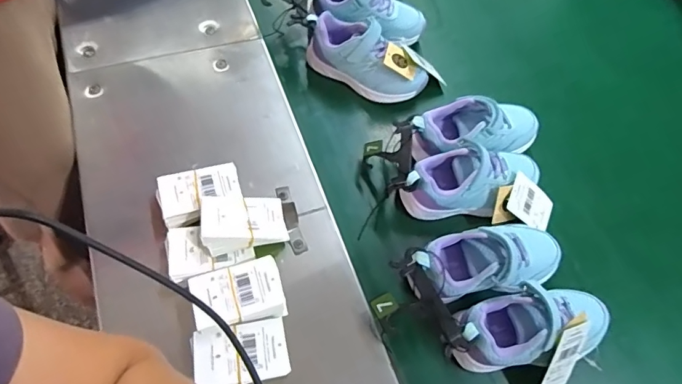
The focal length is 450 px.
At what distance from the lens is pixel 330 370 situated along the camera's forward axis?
1.383 feet

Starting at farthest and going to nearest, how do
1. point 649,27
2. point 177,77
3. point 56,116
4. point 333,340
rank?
1. point 649,27
2. point 177,77
3. point 56,116
4. point 333,340

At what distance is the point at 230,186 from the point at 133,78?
210 millimetres

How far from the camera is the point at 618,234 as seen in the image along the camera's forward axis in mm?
561

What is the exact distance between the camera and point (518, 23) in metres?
0.72

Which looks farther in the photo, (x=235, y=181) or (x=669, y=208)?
(x=669, y=208)

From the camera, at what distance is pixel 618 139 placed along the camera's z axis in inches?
24.43

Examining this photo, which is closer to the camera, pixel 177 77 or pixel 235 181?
pixel 235 181

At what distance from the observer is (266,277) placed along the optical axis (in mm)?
421

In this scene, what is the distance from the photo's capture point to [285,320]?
1.439 feet

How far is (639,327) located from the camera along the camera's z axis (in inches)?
19.43

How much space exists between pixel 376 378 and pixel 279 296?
0.12 meters

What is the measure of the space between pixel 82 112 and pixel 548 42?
659 millimetres

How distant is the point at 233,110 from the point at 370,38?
192 mm

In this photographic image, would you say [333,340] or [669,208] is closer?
[333,340]

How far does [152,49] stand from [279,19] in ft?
0.55

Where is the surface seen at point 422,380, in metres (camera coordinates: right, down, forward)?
(0.080, 0.184, 0.443)

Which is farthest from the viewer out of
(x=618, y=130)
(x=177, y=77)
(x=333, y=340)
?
(x=618, y=130)

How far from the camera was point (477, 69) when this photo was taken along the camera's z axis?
2.155 ft

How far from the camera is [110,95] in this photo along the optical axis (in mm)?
542

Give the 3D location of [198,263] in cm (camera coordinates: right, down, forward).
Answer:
(-13.6, 6.9, 43.2)

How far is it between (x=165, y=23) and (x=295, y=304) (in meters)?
0.42

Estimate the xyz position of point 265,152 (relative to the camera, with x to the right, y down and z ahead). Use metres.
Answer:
(-0.087, -0.046, 0.519)
